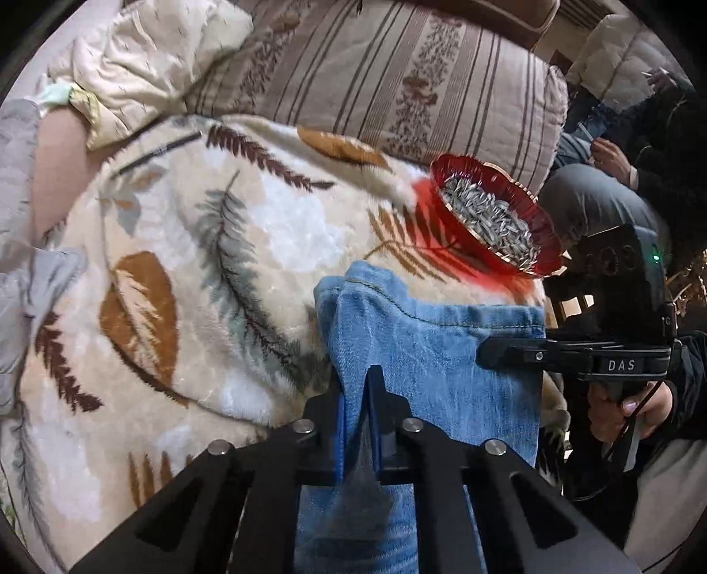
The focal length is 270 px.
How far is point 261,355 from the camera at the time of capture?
16.0 centimetres

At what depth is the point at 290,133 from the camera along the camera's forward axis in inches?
12.31

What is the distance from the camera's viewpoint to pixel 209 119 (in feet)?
1.070

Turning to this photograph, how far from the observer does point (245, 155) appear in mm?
296

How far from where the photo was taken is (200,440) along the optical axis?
0.484 feet

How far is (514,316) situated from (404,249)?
131 millimetres

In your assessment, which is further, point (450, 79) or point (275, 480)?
point (450, 79)

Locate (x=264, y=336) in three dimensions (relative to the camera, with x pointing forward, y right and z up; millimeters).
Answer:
(165, -55, -21)

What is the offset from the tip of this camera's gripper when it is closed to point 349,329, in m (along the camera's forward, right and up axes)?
(0.000, -0.001, 0.022)

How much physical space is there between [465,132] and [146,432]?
0.503 metres

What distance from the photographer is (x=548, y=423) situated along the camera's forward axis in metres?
0.198

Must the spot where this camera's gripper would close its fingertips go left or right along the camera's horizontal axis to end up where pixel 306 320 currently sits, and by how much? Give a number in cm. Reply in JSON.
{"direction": "left", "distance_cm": 2.8}

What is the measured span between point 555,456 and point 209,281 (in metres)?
0.372

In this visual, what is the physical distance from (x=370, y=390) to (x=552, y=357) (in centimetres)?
11.6

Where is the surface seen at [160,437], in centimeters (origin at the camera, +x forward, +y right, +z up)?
(14.0, -13.7, -9.6)

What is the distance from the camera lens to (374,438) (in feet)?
0.260

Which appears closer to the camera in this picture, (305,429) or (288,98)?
(305,429)

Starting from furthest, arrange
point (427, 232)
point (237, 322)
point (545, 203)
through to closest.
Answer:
point (545, 203)
point (427, 232)
point (237, 322)

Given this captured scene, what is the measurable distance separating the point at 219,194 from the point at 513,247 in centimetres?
35.8

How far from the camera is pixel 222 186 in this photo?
26.3cm

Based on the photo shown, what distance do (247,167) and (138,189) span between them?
151 mm

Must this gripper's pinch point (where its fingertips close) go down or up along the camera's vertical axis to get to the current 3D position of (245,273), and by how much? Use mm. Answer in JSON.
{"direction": "up", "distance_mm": 57}

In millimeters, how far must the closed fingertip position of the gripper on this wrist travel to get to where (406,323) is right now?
43

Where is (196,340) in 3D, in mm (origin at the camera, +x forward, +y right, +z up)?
(178, -116, -28)

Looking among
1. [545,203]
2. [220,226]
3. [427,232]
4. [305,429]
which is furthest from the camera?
[545,203]

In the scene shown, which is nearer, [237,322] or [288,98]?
[237,322]

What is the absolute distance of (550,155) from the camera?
11.96 inches
